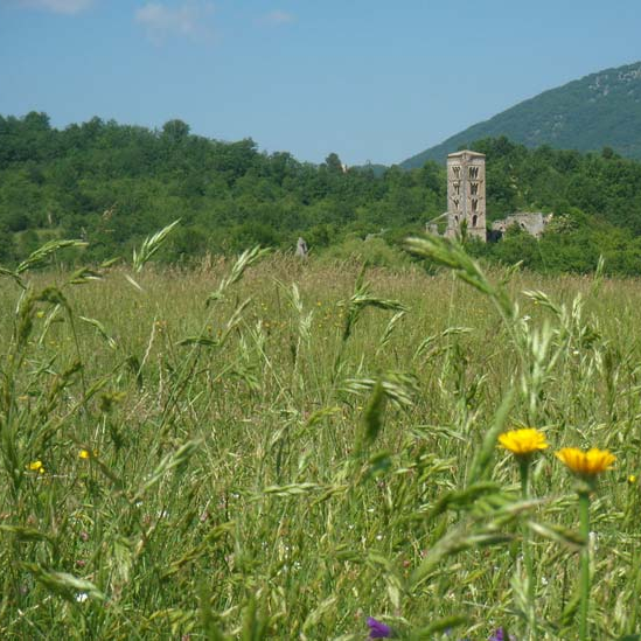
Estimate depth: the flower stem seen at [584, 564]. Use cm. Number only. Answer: 88.9
